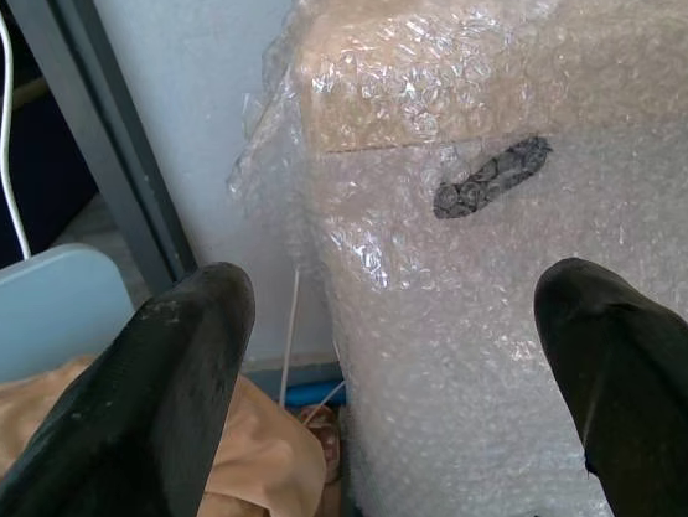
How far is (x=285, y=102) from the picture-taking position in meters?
0.227

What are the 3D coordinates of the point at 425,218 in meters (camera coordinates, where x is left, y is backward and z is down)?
(-0.038, -0.229, -0.018)

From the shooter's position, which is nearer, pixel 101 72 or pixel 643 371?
pixel 643 371

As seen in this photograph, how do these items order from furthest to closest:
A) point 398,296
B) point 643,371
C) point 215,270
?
point 398,296 → point 215,270 → point 643,371

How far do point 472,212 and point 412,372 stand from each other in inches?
3.88

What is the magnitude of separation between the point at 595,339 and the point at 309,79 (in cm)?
17.3

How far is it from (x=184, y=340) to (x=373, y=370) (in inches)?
8.86

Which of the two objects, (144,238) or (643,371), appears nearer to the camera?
(643,371)

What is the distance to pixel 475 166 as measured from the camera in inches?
8.53

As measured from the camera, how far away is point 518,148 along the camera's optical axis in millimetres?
211

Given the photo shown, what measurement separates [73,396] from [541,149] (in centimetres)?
19.9

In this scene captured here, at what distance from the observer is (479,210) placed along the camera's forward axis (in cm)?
22.4

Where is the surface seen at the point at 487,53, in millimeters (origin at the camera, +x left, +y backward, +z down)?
(-58, -198, -82)

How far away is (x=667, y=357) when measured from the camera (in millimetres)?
64

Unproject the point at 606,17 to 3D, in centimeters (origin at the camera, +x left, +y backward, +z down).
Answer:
(-10.1, -18.8, -9.3)

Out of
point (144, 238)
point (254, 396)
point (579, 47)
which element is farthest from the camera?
point (144, 238)

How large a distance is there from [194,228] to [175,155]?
138 mm

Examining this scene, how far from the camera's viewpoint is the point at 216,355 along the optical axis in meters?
0.081

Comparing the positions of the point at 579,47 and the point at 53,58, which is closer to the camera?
the point at 579,47

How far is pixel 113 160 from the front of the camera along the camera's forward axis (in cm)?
77.6

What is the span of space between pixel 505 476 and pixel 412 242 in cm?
16.8

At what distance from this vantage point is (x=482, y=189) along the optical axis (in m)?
0.220

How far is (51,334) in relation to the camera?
0.463 meters
